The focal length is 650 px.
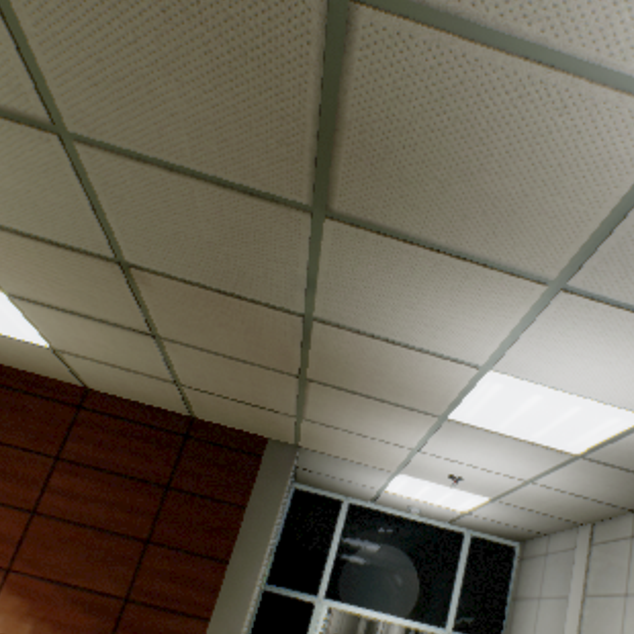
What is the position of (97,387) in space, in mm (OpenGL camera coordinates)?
(-1965, -684, -6300)

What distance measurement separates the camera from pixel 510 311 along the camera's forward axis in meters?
2.87

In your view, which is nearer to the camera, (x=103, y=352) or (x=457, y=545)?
(x=103, y=352)

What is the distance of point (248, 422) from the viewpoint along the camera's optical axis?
5.96 meters

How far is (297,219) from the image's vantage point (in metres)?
2.75

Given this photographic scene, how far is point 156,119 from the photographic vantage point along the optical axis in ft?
8.09

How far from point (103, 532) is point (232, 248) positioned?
384 cm

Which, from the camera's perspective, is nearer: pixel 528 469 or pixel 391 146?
pixel 391 146

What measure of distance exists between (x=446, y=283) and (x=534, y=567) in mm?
5614

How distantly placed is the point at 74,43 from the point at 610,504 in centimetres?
502

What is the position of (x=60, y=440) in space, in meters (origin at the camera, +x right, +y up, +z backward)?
(-2.28, -1.16, -6.23)

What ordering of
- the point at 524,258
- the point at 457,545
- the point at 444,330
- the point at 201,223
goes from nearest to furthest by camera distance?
the point at 524,258 < the point at 201,223 < the point at 444,330 < the point at 457,545

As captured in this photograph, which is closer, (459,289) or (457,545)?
(459,289)

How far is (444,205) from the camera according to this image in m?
2.36

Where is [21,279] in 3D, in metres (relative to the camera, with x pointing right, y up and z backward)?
(-1.75, 0.20, -4.29)

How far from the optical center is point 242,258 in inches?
126

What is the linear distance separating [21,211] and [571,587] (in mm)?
5579

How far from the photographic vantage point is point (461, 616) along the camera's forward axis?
7474mm

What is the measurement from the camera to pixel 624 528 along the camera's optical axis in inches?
209

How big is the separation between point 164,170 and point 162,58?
61 cm

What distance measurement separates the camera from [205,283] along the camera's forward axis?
11.7 ft

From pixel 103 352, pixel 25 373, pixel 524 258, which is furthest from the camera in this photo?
pixel 25 373

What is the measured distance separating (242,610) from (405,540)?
2830mm
